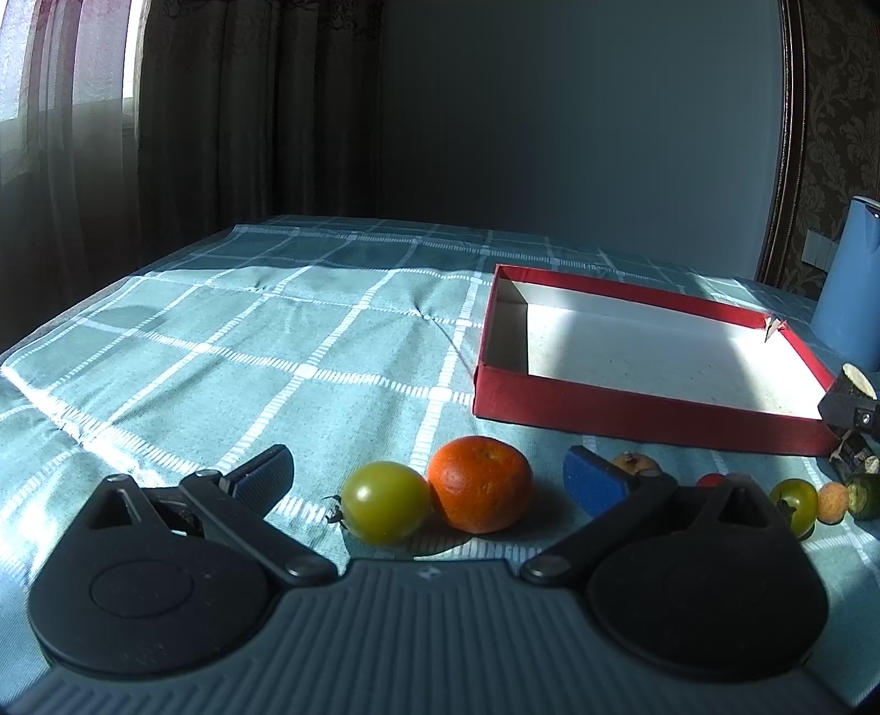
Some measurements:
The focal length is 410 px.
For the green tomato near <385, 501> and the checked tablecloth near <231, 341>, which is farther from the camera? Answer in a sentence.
The checked tablecloth is further.

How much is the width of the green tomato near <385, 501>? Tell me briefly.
Something like 0.034 meters.

